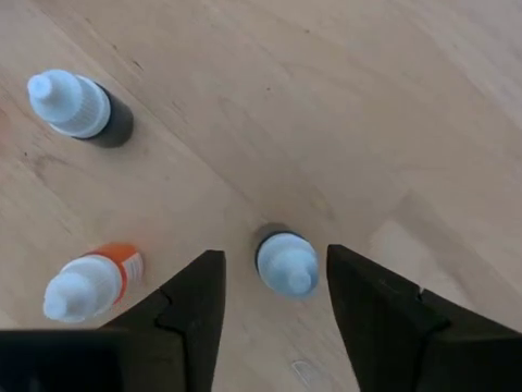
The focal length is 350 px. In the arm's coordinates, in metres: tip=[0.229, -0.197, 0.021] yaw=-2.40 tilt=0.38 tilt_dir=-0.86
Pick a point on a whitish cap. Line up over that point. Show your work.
Whitish cap: at (286, 265)
Going straight down, the gripper lands at: (276, 257)
Offset right in the picture ≈ 0.001 m
Offset up in the picture ≈ 0.001 m
Picture right, in the arm's axes = (cos(yaw), sin(yaw)) = (cos(-2.40), sin(-2.40)) = (-0.737, -0.675)
Picture up, in the arm's axes = (-sin(yaw), cos(yaw)) = (0.675, -0.737)
Move = offset right * picture right + offset up * picture up = 0.001 * (-0.737, -0.675) + 0.001 * (0.675, -0.737) = (0.000, -0.001) m
Goal = tip + move = (0.229, -0.197) + (0.000, -0.001) = (0.229, -0.198) m
Distance to move = sqrt(0.000^2 + (-0.001)^2) = 0.001 m
Already lined up (within 0.02 m)? 0.001 < 0.02, so yes
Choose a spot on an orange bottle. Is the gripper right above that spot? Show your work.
Orange bottle: at (89, 285)
Going straight down, the gripper lands at: (276, 257)
Offset right in the picture ≈ -0.051 m
Offset up in the picture ≈ -0.006 m
Picture right, in the arm's axes = (cos(yaw), sin(yaw)) = (cos(-2.40), sin(-2.40)) = (-0.737, -0.675)
Picture up, in the arm's axes = (-sin(yaw), cos(yaw)) = (0.675, -0.737)
Move = offset right * picture right + offset up * picture up = -0.051 * (-0.737, -0.675) + (-0.006) * (0.675, -0.737) = (0.034, 0.039) m
Goal = tip + move = (0.229, -0.197) + (0.034, 0.039) = (0.263, -0.158) m
Distance to move = sqrt(0.034^2 + 0.039^2) = 0.052 m
Lined up (within 0.02 m)? 0.052 >= 0.02, so no
